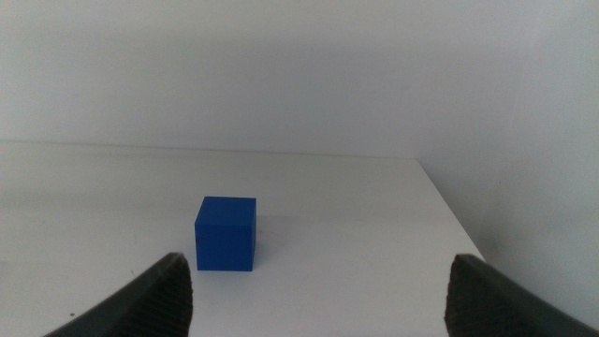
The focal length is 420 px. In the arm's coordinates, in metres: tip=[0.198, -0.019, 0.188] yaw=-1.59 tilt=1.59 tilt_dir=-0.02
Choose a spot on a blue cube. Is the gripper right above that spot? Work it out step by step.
Blue cube: at (226, 221)
Going straight down, the gripper lands: below the image
Offset right in the image ≈ -0.070 m
Offset up in the image ≈ 0.238 m
Image right, in the arm's axes = (cos(yaw), sin(yaw)) = (cos(-1.59), sin(-1.59)) = (-0.019, -1.000)
Image up, in the arm's axes = (-sin(yaw), cos(yaw)) = (1.000, -0.019)
Move = offset right × image right + offset up × image up = -0.070 × (-0.019, -1.000) + 0.238 × (1.000, -0.019) = (0.239, 0.065) m
Target = tip + move = (0.198, -0.019) + (0.239, 0.065) = (0.437, 0.046) m
Length of the move = √(0.239² + 0.065²) = 0.248 m
Lined up (within 0.02 m)? 0.248 ≥ 0.02, so no
